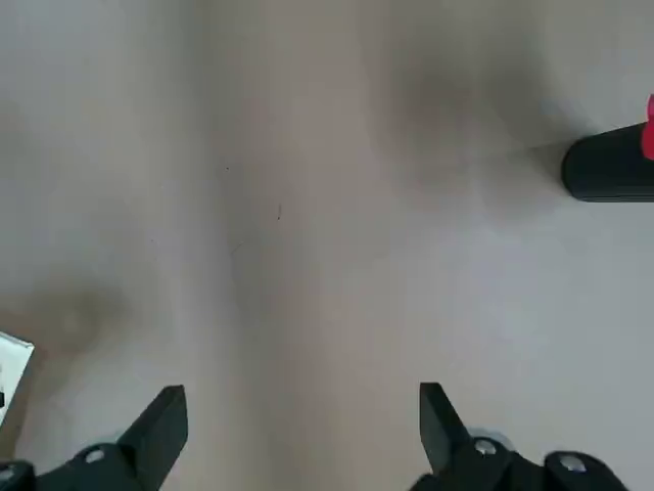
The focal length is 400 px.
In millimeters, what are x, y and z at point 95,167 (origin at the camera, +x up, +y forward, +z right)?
(114, 561, -332)

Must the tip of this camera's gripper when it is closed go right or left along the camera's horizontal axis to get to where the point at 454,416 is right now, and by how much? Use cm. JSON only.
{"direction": "right", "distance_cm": 4.5}

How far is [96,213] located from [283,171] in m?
0.278

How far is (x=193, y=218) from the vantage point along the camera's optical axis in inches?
22.45

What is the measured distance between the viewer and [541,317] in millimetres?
590

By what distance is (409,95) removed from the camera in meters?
0.552

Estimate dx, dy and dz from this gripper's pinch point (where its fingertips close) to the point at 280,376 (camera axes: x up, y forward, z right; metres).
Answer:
(-0.142, 0.443, -0.064)

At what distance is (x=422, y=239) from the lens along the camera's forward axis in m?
0.576

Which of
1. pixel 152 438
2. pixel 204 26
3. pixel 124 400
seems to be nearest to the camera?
pixel 152 438

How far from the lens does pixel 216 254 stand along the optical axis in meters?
0.576

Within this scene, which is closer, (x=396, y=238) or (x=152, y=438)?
(x=152, y=438)

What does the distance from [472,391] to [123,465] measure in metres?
0.601

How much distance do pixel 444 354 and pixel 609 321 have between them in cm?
25.4

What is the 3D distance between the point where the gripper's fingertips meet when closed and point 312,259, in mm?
425

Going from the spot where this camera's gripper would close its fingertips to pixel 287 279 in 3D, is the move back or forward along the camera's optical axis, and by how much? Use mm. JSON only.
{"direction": "forward", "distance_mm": 426}

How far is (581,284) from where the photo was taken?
58.5 centimetres

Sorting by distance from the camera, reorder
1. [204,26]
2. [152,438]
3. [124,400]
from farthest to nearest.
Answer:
[124,400] → [204,26] → [152,438]

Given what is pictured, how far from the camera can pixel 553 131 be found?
55.9cm

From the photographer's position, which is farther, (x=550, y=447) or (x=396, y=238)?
(x=550, y=447)

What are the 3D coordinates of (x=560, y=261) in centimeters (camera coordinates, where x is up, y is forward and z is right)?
(-2.1, 58.1, 34.3)

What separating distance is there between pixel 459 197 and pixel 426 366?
0.257 m

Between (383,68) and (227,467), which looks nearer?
(383,68)

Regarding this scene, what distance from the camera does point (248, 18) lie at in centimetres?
53.9

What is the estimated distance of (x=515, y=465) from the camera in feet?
0.312

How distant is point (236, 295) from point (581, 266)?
51.3cm

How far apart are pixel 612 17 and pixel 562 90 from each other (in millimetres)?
113

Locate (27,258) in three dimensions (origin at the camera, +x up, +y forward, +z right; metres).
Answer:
(-0.016, 0.575, -0.442)
